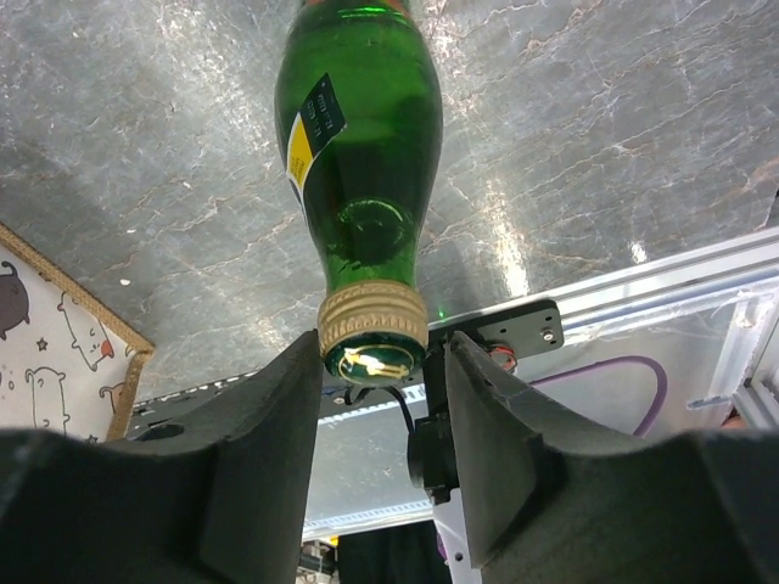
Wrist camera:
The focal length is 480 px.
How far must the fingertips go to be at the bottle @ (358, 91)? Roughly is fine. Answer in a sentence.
From the end effector fingertips to the bottle @ (358, 91) it is 0.08 m.
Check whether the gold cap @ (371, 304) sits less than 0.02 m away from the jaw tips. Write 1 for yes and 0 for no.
0
